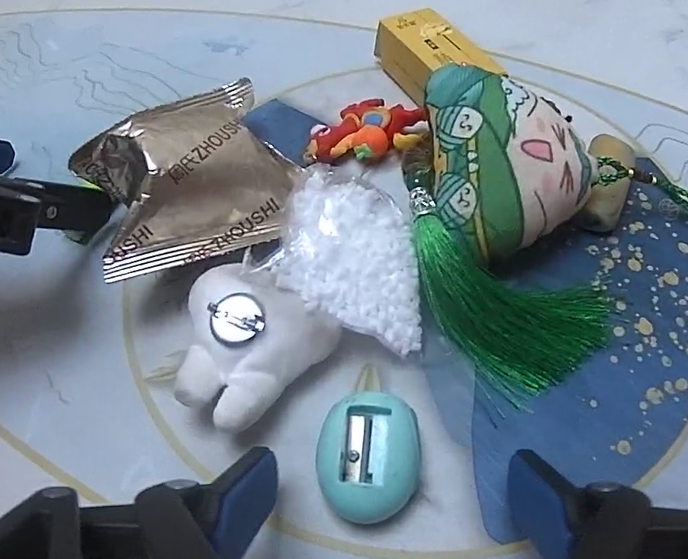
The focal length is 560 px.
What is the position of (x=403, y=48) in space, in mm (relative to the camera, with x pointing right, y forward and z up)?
(27, 263, 114)

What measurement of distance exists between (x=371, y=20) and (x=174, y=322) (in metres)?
0.233

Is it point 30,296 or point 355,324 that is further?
point 30,296

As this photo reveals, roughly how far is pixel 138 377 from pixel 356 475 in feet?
0.314

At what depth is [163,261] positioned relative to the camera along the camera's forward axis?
200mm

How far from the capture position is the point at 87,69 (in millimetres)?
346

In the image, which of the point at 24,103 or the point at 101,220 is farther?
the point at 24,103

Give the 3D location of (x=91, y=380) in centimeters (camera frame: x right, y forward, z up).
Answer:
(-9.8, 20.2, -3.7)

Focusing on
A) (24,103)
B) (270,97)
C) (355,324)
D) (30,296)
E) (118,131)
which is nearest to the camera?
(355,324)

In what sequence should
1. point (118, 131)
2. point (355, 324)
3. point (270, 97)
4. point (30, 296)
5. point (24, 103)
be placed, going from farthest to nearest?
1. point (24, 103)
2. point (270, 97)
3. point (30, 296)
4. point (118, 131)
5. point (355, 324)

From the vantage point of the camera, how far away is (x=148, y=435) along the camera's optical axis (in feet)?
0.613

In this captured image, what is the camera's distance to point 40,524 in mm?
77

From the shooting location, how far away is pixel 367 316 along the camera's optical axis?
0.610 ft

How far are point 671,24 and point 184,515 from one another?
1.377 ft

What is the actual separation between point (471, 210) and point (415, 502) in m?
0.099

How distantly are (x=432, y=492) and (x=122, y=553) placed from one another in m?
0.107

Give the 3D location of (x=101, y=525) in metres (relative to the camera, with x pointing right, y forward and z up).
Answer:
(-0.042, 0.083, -0.040)

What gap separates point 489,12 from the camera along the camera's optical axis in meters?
0.336

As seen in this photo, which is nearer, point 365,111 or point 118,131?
point 118,131

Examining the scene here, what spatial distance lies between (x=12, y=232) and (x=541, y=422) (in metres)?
0.196

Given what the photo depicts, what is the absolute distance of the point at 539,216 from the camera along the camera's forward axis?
0.190m

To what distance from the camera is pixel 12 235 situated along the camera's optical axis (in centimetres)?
17.9

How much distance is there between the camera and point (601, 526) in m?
0.074
